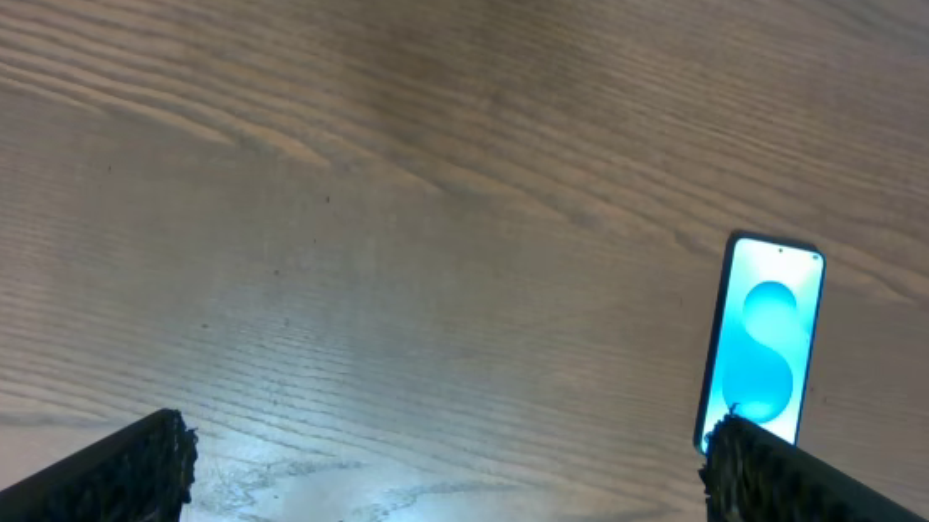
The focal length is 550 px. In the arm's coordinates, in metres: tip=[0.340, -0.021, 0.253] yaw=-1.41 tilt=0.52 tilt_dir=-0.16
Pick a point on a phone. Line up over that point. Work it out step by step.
Phone: at (773, 267)
Where the gripper would land: (379, 315)
Gap right in the picture ≈ 0.277 m
Gap up in the picture ≈ 0.035 m
Picture right, in the arm's axes = (cos(yaw), sin(yaw)) = (cos(-1.41), sin(-1.41)) = (0.160, -0.987)
Picture up, in the arm's axes = (-sin(yaw), cos(yaw)) = (0.987, 0.160)
Move = gap right × picture right + gap up × picture up = 0.277 × (0.160, -0.987) + 0.035 × (0.987, 0.160) = (0.079, -0.268) m
New position = tip + move = (0.340, -0.021) + (0.079, -0.268) = (0.419, -0.289) m
Distance to move = √(0.079² + (-0.268)²) = 0.279 m
Lined up before the move (within 0.02 m)? 0.279 ≥ 0.02, so no
